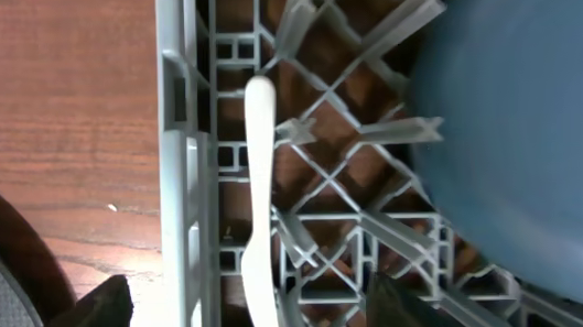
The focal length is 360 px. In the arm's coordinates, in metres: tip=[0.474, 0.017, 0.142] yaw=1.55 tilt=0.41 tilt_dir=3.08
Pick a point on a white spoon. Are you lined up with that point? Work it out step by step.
White spoon: pixel (262, 230)
Going straight down, the gripper lands at: (245, 221)
Error right in the image ≈ 0.010 m
Error up in the image ≈ -0.003 m
Image right, in the arm's axes = (cos(yaw), sin(yaw)) = (cos(1.55), sin(1.55)) = (0.021, 1.000)
Image up, in the arm's axes = (-sin(yaw), cos(yaw)) = (-1.000, 0.021)
Move = error right × image right + error up × image up = 0.010 × (0.021, 1.000) + (-0.003) × (-1.000, 0.021) = (0.003, 0.010) m
New position = tip + move = (0.474, 0.017) + (0.003, 0.010) = (0.477, 0.027) m
Length of the move = √(0.003² + 0.010²) = 0.010 m
Lined up (within 0.02 m)? 0.010 < 0.02, so yes
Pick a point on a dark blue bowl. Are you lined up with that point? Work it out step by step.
Dark blue bowl: pixel (517, 121)
Going straight down, the gripper lands at: (245, 221)
Error right in the image ≈ 0.110 m
Error up in the image ≈ 0.055 m
Image right, in the arm's axes = (cos(yaw), sin(yaw)) = (cos(1.55), sin(1.55)) = (0.021, 1.000)
Image up, in the arm's axes = (-sin(yaw), cos(yaw)) = (-1.000, 0.021)
Move = error right × image right + error up × image up = 0.110 × (0.021, 1.000) + 0.055 × (-1.000, 0.021) = (-0.053, 0.111) m
New position = tip + move = (0.474, 0.017) + (-0.053, 0.111) = (0.421, 0.128) m
Length of the move = √((-0.053)² + 0.111²) = 0.123 m
Lined up (within 0.02 m)? 0.123 ≥ 0.02, so no
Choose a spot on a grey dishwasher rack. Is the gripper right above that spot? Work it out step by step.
Grey dishwasher rack: pixel (176, 142)
Going straight down, the gripper lands at: (245, 221)
Error right in the image ≈ -0.028 m
Error up in the image ≈ 0.045 m
Image right, in the arm's axes = (cos(yaw), sin(yaw)) = (cos(1.55), sin(1.55)) = (0.021, 1.000)
Image up, in the arm's axes = (-sin(yaw), cos(yaw)) = (-1.000, 0.021)
Move = error right × image right + error up × image up = -0.028 × (0.021, 1.000) + 0.045 × (-1.000, 0.021) = (-0.046, -0.027) m
New position = tip + move = (0.474, 0.017) + (-0.046, -0.027) = (0.428, -0.010) m
Length of the move = √((-0.046)² + (-0.027)²) = 0.053 m
Lined up (within 0.02 m)? 0.053 ≥ 0.02, so no
